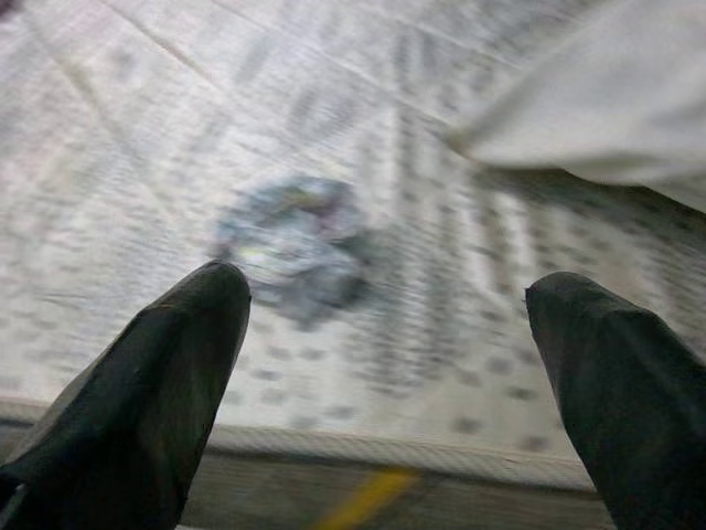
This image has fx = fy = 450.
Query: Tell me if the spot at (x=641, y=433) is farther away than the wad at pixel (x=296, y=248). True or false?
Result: false
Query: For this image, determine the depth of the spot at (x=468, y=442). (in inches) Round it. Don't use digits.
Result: seven inches
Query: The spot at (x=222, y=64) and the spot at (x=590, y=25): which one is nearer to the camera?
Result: the spot at (x=590, y=25)
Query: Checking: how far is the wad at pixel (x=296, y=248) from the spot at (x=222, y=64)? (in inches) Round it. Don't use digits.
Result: eleven inches
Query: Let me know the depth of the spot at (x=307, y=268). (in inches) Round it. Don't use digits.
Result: nine inches
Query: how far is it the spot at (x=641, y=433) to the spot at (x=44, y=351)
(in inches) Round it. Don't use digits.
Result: eleven inches
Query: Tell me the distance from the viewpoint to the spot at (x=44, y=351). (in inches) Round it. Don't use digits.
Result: ten inches
